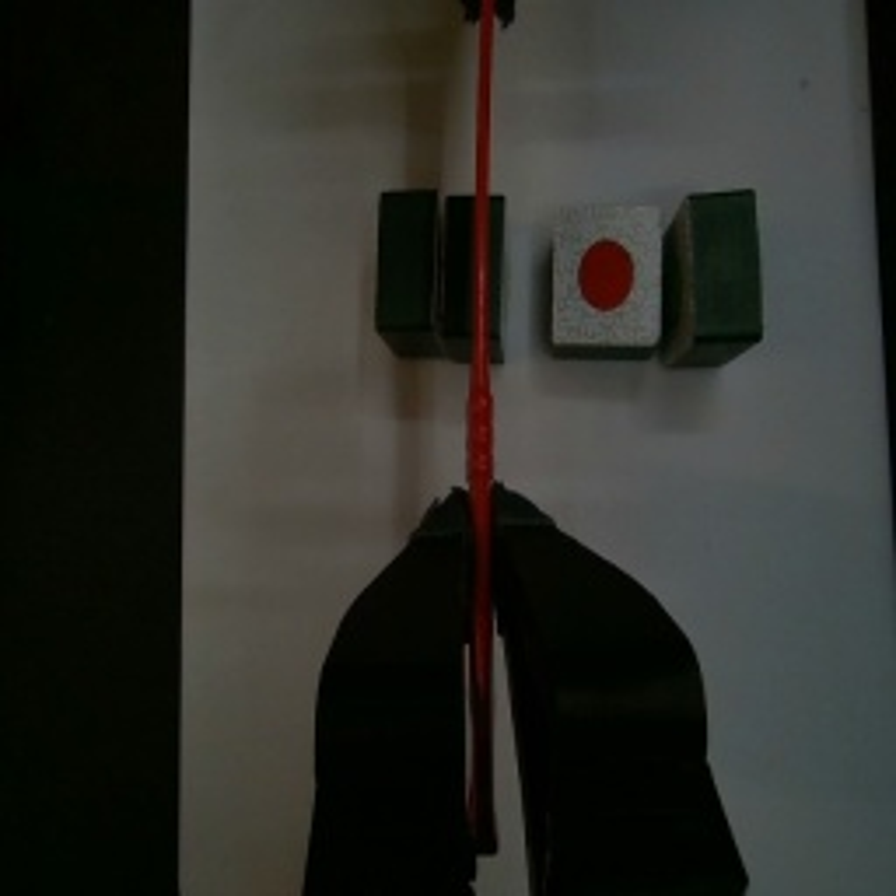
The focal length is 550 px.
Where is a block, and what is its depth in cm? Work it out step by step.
Pixel: (712, 250)
Endpoints: (666, 278), (757, 278)
Size in pixels = 757 - 666 = 91 px
True size ~ 3.0 cm
Distance = focal length * true size / size in pixels = 550 * 3.0 / 91 = 18.1 cm
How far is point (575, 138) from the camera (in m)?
0.21
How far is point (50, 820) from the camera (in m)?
0.23
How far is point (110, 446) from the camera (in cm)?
23.3
